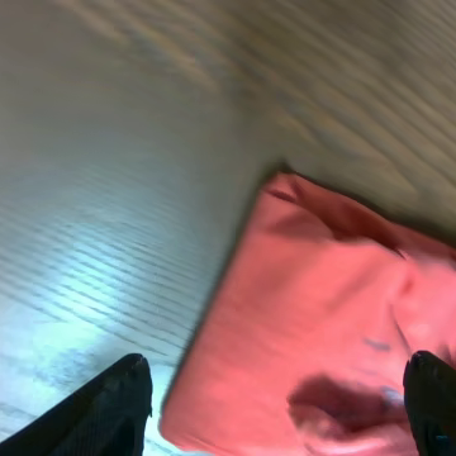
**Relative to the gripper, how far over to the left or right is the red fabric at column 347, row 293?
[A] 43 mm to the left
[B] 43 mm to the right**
[B]

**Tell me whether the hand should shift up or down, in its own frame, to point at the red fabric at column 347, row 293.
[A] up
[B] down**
[B]

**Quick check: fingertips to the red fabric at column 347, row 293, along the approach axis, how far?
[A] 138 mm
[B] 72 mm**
[A]

